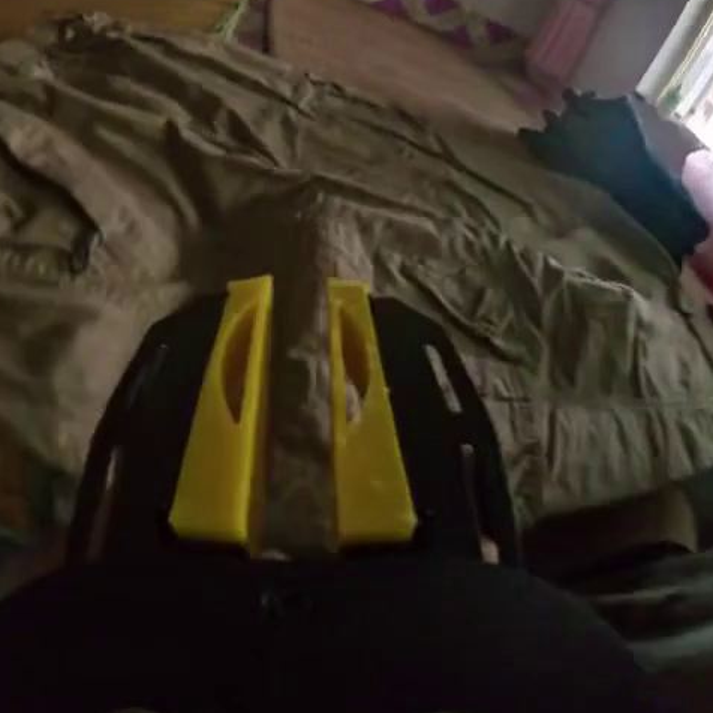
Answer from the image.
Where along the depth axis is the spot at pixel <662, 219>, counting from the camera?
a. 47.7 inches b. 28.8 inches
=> b.
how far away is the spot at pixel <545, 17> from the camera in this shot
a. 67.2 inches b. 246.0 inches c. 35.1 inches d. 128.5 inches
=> a.
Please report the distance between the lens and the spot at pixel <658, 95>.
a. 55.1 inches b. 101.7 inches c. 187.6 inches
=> a.
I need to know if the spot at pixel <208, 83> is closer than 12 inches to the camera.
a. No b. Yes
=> a.
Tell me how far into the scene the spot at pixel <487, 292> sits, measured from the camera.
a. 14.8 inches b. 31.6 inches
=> a.
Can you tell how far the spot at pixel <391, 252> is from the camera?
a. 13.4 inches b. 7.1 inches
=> a.
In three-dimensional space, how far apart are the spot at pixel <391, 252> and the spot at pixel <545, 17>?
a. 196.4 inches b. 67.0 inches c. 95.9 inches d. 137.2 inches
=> c.
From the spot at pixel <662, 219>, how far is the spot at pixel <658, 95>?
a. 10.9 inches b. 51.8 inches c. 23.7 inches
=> b.
